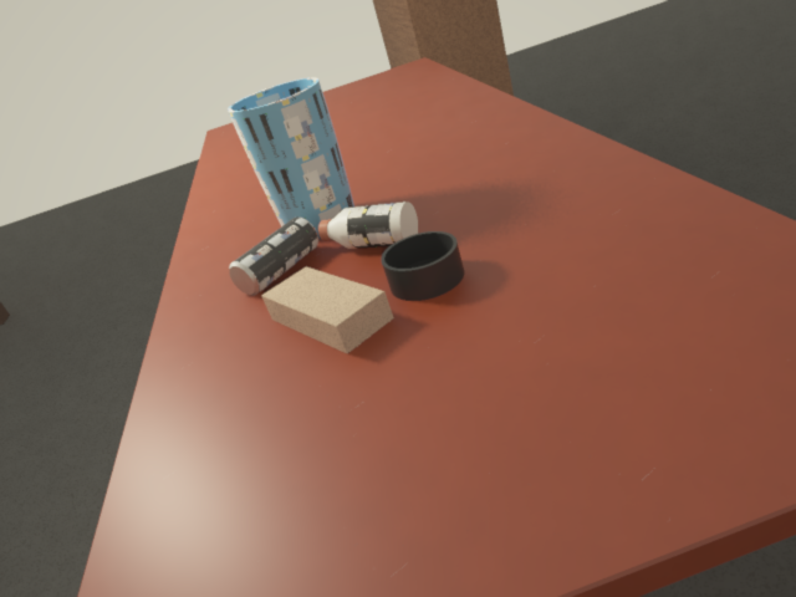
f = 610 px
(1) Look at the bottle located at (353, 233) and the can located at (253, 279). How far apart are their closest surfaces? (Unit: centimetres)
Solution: 1.2 centimeters
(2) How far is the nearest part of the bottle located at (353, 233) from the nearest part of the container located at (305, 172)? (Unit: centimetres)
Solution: 3.2 centimeters
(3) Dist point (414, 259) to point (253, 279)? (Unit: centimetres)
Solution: 21.5 centimeters
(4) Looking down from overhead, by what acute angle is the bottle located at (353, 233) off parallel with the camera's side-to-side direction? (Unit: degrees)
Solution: 22°
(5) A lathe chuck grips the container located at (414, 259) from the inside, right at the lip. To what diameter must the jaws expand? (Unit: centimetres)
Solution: 8.3 centimeters
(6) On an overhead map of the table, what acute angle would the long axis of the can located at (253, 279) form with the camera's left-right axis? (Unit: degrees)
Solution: 56°
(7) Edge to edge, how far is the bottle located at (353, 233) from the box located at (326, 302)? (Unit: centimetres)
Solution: 8.6 centimeters
